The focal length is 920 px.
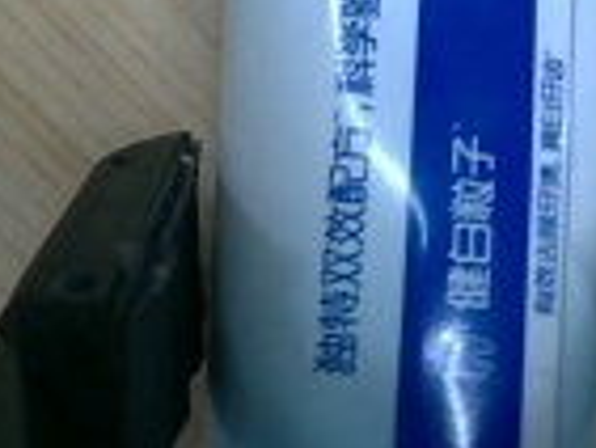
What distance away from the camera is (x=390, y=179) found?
0.267ft

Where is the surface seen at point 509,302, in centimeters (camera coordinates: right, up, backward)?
(1.9, -0.7, -8.1)

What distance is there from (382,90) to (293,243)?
0.019m

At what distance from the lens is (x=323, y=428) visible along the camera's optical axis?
0.229 feet

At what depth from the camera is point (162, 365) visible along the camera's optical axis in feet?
0.245

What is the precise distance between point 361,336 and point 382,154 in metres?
0.019

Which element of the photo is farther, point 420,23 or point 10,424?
point 420,23

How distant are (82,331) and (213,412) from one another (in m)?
0.017

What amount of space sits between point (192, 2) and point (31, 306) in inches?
2.27

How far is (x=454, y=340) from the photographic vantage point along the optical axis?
0.238 feet

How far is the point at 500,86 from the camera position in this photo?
83 mm

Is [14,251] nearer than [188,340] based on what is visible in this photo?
No

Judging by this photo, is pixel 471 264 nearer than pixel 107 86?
Yes

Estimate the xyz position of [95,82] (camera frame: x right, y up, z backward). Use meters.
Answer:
(-0.025, 0.018, -0.114)

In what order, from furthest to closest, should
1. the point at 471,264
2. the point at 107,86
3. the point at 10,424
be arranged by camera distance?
1. the point at 107,86
2. the point at 471,264
3. the point at 10,424

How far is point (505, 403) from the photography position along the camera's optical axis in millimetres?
70

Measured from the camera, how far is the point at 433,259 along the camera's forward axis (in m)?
0.081

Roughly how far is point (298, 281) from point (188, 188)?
18mm

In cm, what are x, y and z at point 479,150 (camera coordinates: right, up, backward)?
(1.6, 0.7, -8.2)

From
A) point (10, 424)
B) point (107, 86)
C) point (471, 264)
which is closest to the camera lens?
point (10, 424)

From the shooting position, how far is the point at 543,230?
0.082 m

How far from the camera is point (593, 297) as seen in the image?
74 mm
